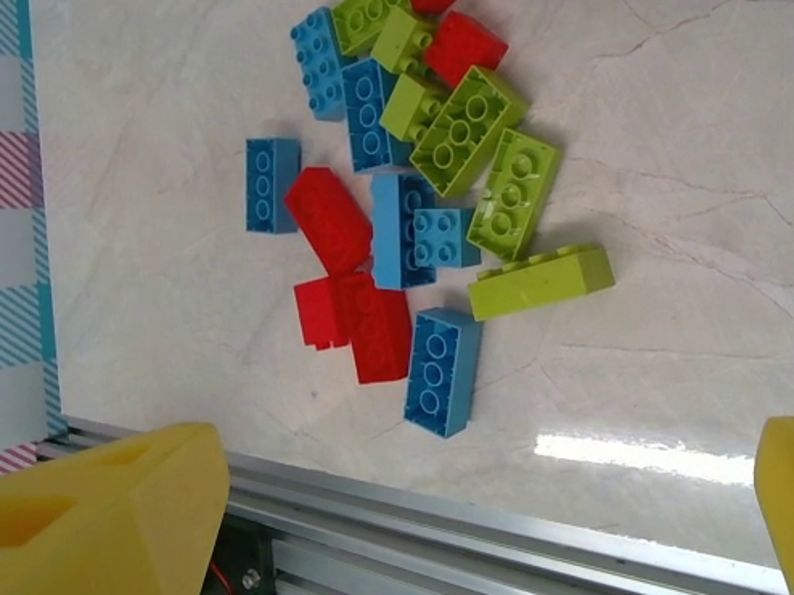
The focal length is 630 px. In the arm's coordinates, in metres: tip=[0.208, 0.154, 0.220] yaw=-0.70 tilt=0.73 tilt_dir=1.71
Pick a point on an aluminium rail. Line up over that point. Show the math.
Aluminium rail: at (455, 526)
Where the gripper would land: (758, 295)
Gap right in the picture ≈ -0.170 m
Gap up in the picture ≈ -0.149 m
Picture right, in the arm's axes = (cos(yaw), sin(yaw)) = (cos(-0.70), sin(-0.70)) = (0.765, -0.644)
Picture up, in the arm's axes = (-sin(yaw), cos(yaw)) = (0.644, 0.765)
Move = gap right × picture right + gap up × picture up = -0.170 × (0.765, -0.644) + (-0.149) × (0.644, 0.765) = (-0.226, -0.005) m
New position = tip + move = (0.208, 0.154) + (-0.226, -0.005) = (-0.018, 0.149) m
Distance to move = √((-0.226)² + (-0.005)²) = 0.226 m
Lined up already (within 0.02 m)? 0.226 ≥ 0.02, so no
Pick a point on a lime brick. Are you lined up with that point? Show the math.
Lime brick: at (542, 282)
Where the gripper would land: (758, 295)
Gap right in the picture ≈ -0.088 m
Gap up in the picture ≈ 0.005 m
Picture right, in the arm's axes = (cos(yaw), sin(yaw)) = (cos(-0.70), sin(-0.70)) = (0.765, -0.644)
Picture up, in the arm's axes = (-sin(yaw), cos(yaw)) = (0.644, 0.765)
Move = gap right × picture right + gap up × picture up = -0.088 × (0.765, -0.644) + 0.005 × (0.644, 0.765) = (-0.064, 0.060) m
New position = tip + move = (0.208, 0.154) + (-0.064, 0.060) = (0.144, 0.214) m
Distance to move = √((-0.064)² + 0.060²) = 0.088 m
Lined up (within 0.02 m)? 0.088 ≥ 0.02, so no
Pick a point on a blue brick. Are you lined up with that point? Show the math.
Blue brick: at (441, 375)
Where the gripper would land: (758, 295)
Gap right in the picture ≈ -0.156 m
Gap up in the picture ≈ -0.051 m
Picture right, in the arm's axes = (cos(yaw), sin(yaw)) = (cos(-0.70), sin(-0.70)) = (0.765, -0.644)
Picture up, in the arm's axes = (-sin(yaw), cos(yaw)) = (0.644, 0.765)
Move = gap right × picture right + gap up × picture up = -0.156 × (0.765, -0.644) + (-0.051) × (0.644, 0.765) = (-0.152, 0.061) m
New position = tip + move = (0.208, 0.154) + (-0.152, 0.061) = (0.056, 0.215) m
Distance to move = √((-0.152)² + 0.061²) = 0.164 m
Lined up (within 0.02 m)? 0.164 ≥ 0.02, so no
